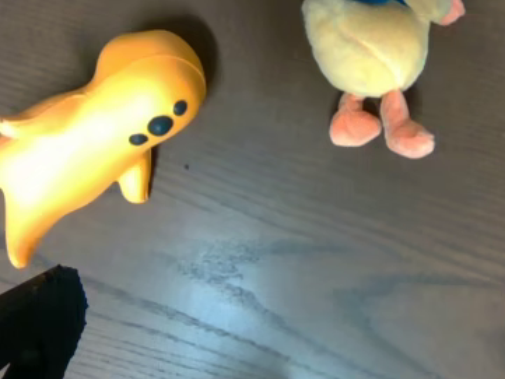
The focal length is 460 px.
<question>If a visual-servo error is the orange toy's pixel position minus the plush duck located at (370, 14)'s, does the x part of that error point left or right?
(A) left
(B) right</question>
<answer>A</answer>
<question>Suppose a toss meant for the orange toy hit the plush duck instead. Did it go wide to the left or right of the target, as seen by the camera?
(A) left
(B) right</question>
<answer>B</answer>
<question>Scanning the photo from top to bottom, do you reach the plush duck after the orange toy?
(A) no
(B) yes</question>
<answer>A</answer>
